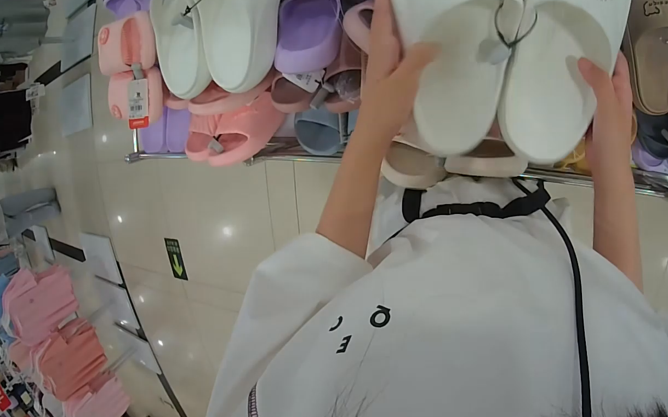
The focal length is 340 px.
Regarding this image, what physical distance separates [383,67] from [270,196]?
1.388 m

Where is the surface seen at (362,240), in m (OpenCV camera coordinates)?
(0.029, 0.033, 0.347)

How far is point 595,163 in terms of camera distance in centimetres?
23.5

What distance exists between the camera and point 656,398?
4.15 inches

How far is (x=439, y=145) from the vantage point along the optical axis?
0.997ft

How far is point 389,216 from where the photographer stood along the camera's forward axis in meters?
0.443

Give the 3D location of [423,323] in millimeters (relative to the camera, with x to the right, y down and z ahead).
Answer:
(52, 70, 189)

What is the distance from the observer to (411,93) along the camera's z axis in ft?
0.860

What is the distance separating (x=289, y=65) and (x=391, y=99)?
7.45 inches

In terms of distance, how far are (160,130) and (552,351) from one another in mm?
780

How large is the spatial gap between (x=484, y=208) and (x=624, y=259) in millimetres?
172

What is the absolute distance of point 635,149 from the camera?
0.434m

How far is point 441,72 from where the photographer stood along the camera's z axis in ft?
0.903

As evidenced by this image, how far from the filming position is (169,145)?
66.7 cm

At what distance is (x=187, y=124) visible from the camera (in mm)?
642

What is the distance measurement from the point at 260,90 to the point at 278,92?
3.9 cm

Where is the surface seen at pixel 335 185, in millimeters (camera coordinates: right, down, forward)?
(2, -22, 319)
